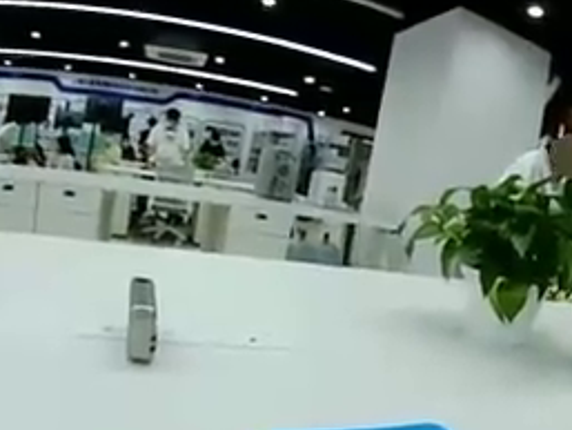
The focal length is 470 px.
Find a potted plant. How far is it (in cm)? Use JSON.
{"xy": [537, 241], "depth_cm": 71.7}
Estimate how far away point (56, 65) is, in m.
4.864
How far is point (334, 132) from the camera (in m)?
5.489
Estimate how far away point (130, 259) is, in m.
0.916
